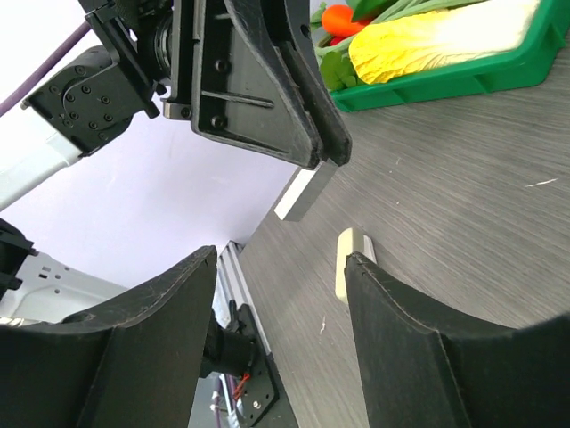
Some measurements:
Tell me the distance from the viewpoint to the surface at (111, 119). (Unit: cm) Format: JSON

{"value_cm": 26.1}

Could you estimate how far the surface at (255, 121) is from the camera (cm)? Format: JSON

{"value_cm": 17.8}

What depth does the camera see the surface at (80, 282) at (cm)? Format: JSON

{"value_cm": 39.9}

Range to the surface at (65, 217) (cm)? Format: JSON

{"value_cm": 67.6}

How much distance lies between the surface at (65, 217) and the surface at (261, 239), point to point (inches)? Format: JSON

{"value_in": 15.2}

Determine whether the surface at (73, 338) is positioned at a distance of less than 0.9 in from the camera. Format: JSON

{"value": false}

